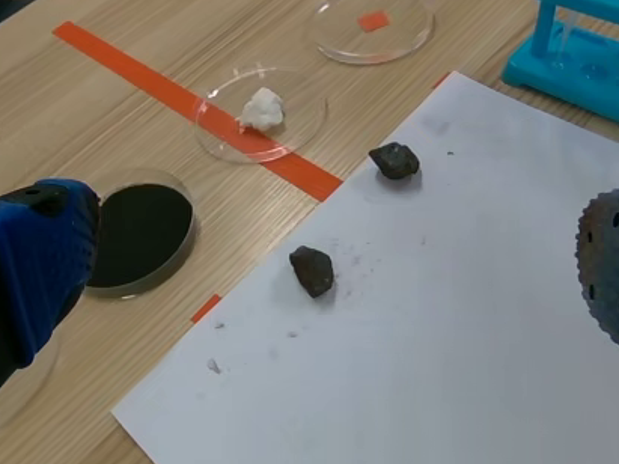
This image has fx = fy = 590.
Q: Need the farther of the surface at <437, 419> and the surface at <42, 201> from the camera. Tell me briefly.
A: The surface at <437, 419>, by depth.
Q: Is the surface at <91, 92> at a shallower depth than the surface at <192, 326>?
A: No
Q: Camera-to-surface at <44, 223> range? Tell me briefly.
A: The depth is 9.2 cm.
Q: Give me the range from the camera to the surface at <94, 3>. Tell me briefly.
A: About 51.8 cm from the camera.
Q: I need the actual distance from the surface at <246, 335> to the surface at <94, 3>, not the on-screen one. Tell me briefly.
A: roughly 37.2 cm
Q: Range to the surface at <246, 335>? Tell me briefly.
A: Its depth is about 30.9 cm.
